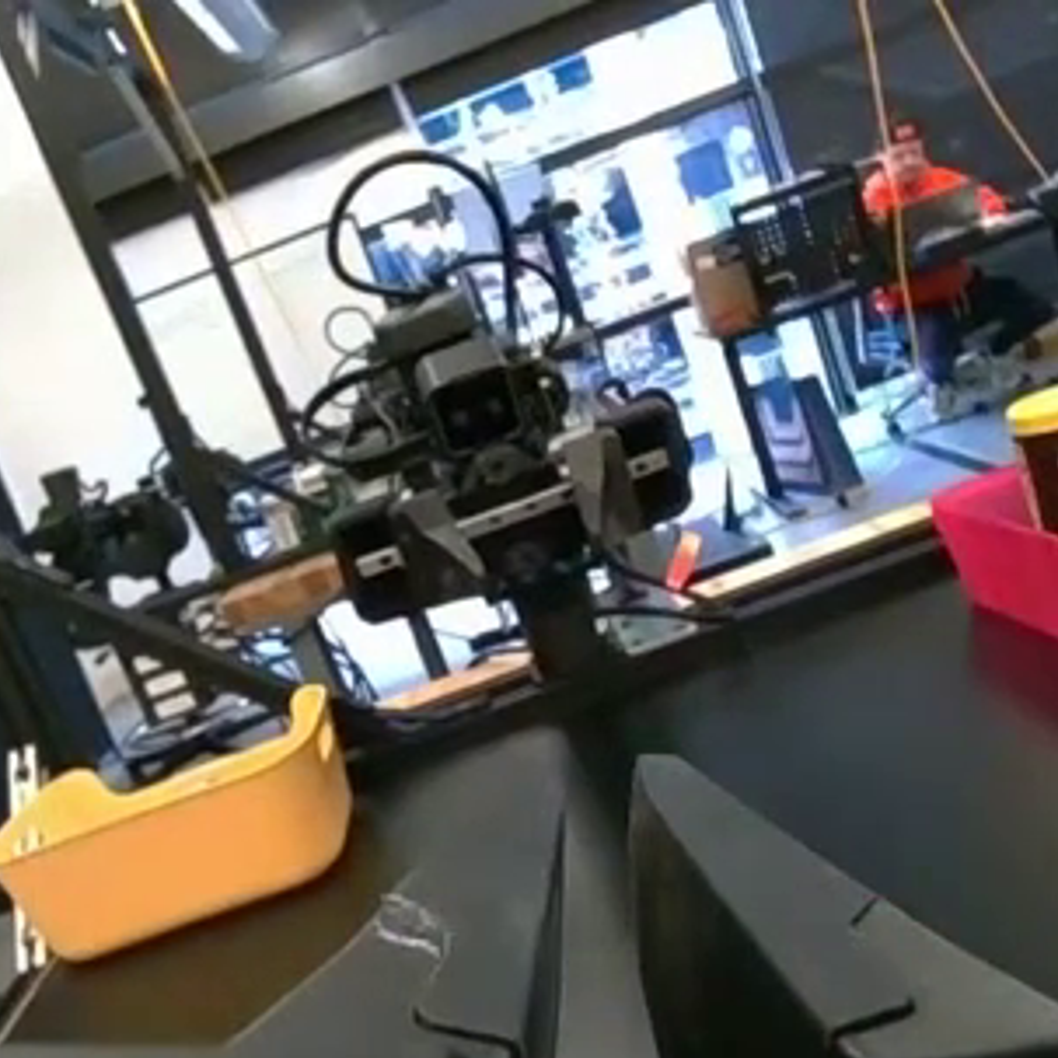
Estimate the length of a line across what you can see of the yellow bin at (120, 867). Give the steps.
True size ≈ 19.4 cm
Opposite edges: (11, 892), (345, 769)
Size in the image = √((345 − 11)² + (892 − 769)²) = 356 px
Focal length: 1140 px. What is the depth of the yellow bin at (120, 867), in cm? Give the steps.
Distance = focal length × true size / size in the image = 1140 × 19.4 / 356 = 62.1 cm
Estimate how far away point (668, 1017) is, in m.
0.092
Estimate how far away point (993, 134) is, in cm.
461.7
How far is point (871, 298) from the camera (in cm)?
428.4
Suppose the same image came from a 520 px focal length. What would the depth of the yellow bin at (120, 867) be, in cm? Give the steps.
Distance = focal length × true size / size in the image = 520 × 19.4 / 356 = 28.3 cm
